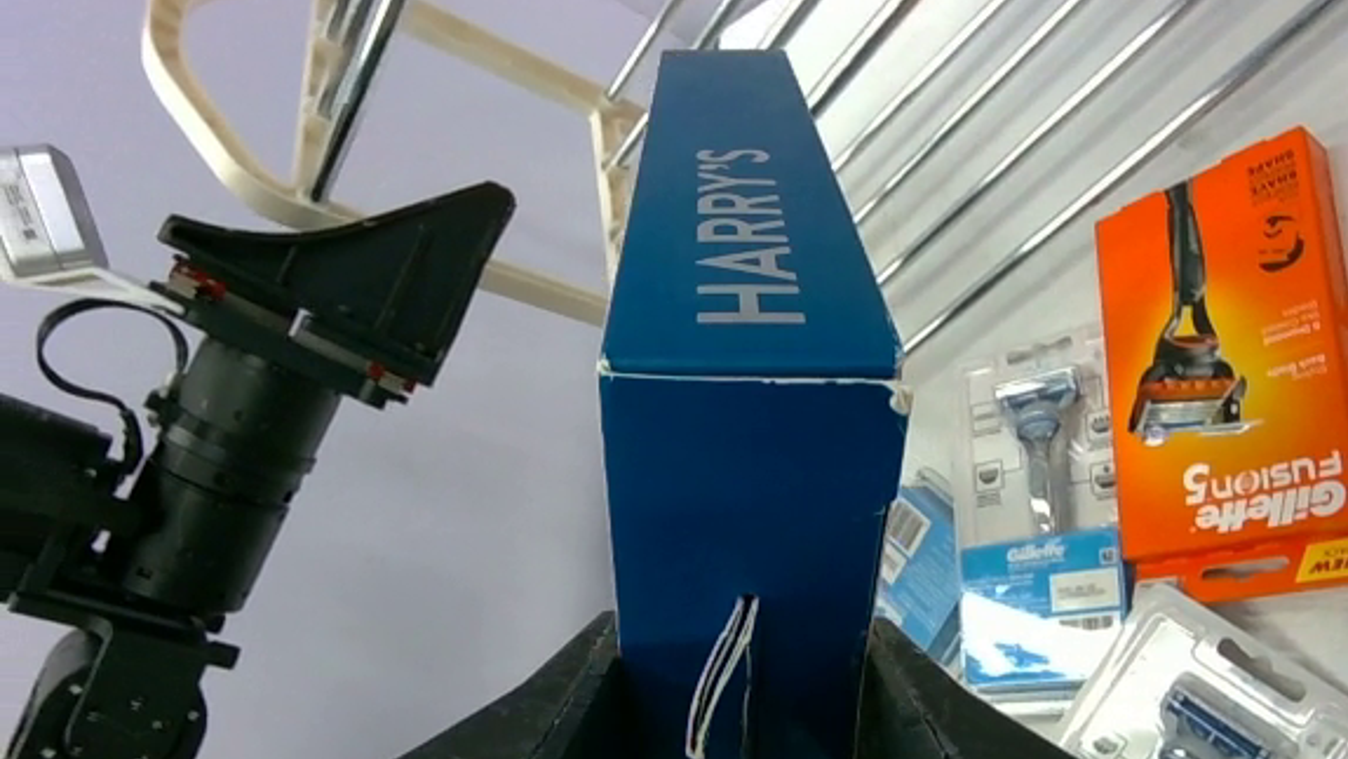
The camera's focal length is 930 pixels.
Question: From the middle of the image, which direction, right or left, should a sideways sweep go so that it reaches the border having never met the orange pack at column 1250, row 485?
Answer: Left

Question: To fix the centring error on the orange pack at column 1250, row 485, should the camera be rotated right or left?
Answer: Right

